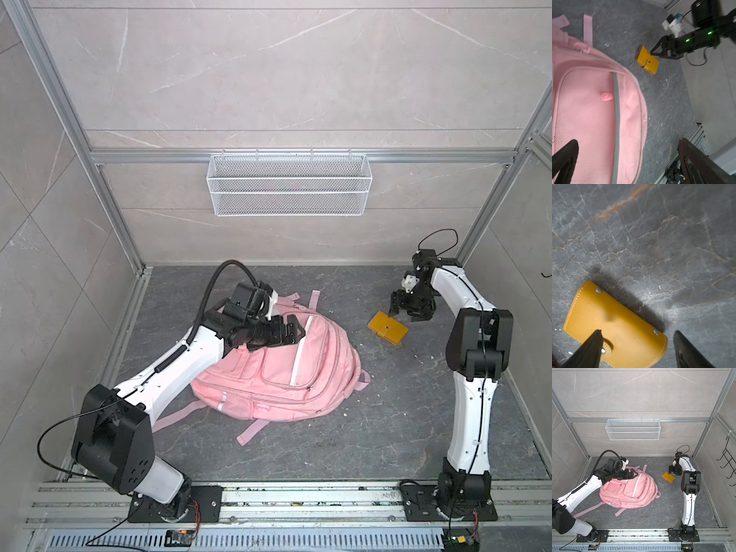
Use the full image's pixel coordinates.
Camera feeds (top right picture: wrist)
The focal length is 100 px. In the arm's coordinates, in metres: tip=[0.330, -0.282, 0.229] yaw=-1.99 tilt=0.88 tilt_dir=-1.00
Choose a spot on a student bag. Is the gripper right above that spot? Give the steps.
Student bag: pixel (585, 111)
Going straight down, the gripper lands at: (590, 129)
Error right in the picture ≈ -0.012 m
Error up in the picture ≈ 0.032 m
Picture right, in the arm's axes = (cos(yaw), sin(yaw)) = (cos(-1.99), sin(-1.99)) = (-0.407, -0.913)
Picture up, in the arm's axes = (-sin(yaw), cos(yaw)) = (0.913, -0.407)
Move = error right · picture right + error up · picture up = -0.012 · (-0.407, -0.913) + 0.032 · (0.913, -0.407) = (0.034, -0.002) m
Goal = tip + move = (0.330, -0.282) + (0.034, -0.002) = (0.364, -0.284) m
Distance to move = √(0.034² + (-0.002)²) = 0.034 m
Lined up (within 0.02 m)? 0.034 ≥ 0.02, so no
